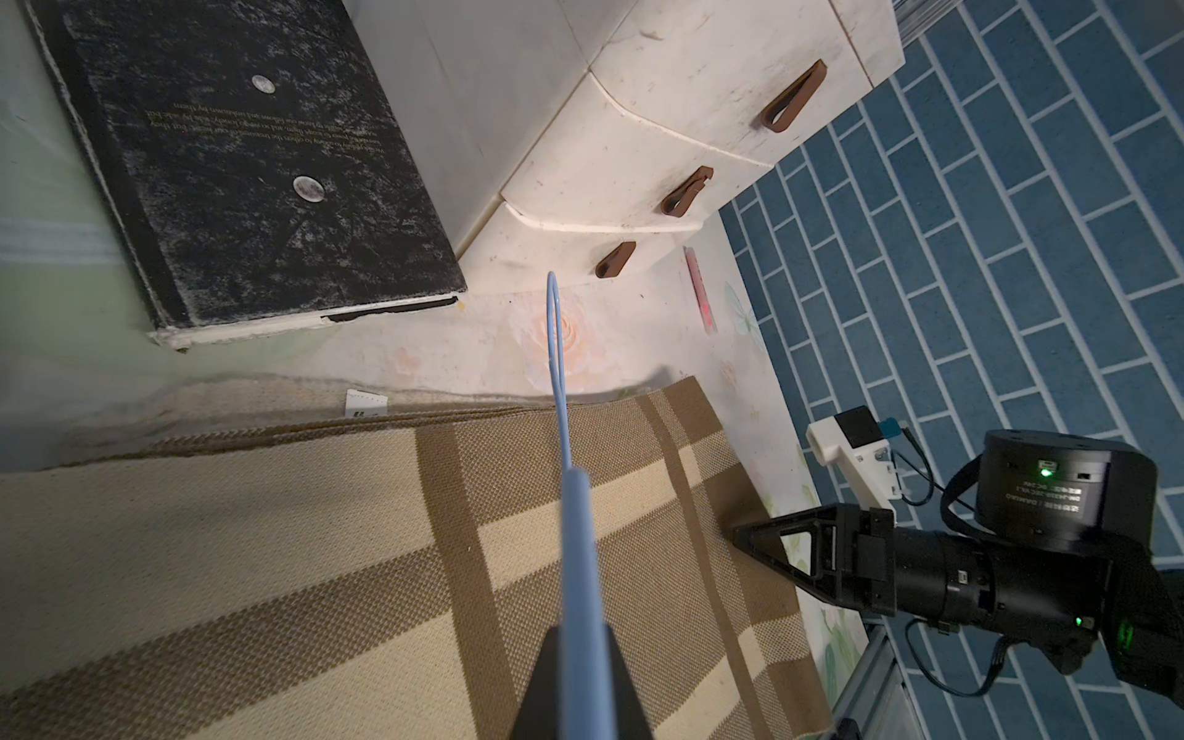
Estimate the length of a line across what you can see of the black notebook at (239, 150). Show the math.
Actual size ≈ 16.1 cm
Edge pixels: (108, 203), (383, 93)
Size in pixels = √((383 − 108)² + (203 − 93)²) = 296 px
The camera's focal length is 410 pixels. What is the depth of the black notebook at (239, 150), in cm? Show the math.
Distance = focal length × actual size / size in pixels = 410 × 16.1 / 296 = 22.3 cm
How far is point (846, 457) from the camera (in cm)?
32.1
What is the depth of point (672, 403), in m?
0.359
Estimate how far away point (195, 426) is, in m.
0.173
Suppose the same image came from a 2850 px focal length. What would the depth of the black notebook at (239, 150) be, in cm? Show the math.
Distance = focal length × actual size / size in pixels = 2850 × 16.1 / 296 = 155.0 cm
